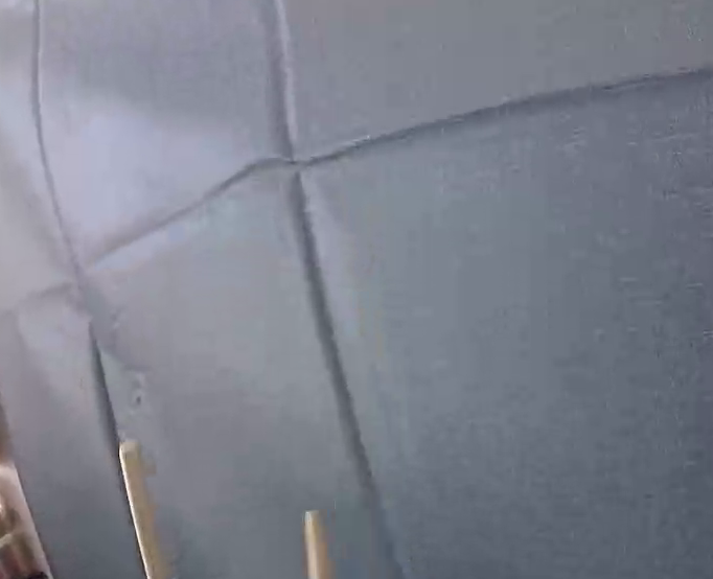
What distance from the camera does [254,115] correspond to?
305 mm

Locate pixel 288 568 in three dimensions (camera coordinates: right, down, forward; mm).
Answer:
(-39, 151, 327)

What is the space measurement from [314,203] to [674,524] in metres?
0.205

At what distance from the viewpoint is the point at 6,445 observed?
1.632 feet

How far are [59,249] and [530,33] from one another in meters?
0.327

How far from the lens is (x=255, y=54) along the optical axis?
30.3 centimetres

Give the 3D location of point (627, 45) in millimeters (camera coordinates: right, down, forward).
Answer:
(97, -96, 213)

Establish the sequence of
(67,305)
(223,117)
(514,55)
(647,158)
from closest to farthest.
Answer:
(647,158) < (514,55) < (223,117) < (67,305)

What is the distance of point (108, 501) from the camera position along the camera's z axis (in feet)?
1.372

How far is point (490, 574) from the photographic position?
0.261 meters

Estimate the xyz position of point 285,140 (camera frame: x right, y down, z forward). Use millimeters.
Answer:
(-33, -71, 297)

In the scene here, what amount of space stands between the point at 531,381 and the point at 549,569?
83mm

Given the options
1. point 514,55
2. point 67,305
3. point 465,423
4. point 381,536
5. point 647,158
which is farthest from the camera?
point 67,305

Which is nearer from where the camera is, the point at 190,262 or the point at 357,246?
the point at 357,246

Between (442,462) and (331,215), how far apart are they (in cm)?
11.9

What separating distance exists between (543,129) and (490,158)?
0.024 m

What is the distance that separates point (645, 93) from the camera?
211mm

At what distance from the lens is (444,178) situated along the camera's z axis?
0.256 metres

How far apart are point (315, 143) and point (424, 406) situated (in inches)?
5.01

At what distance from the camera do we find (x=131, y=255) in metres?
0.365

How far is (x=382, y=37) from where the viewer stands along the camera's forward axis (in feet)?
0.874

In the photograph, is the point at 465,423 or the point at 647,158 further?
the point at 465,423

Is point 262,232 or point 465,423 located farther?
point 262,232
